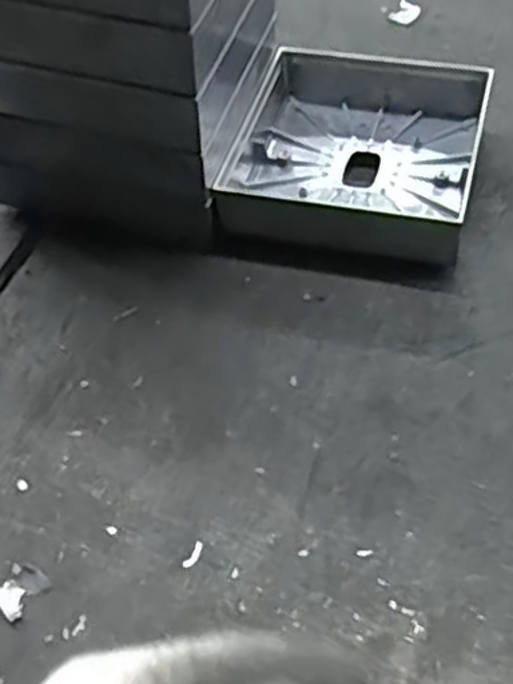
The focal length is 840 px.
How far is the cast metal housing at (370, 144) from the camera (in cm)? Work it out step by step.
Opposite edges: (232, 146), (473, 184)
Actual span ≈ 14.2 cm
Span in the image = √((473 − 232)² + (184 − 146)²) = 244 px
Depth = focal length × actual span / span in the image = 840 × 14.2 / 244 = 48.9 cm
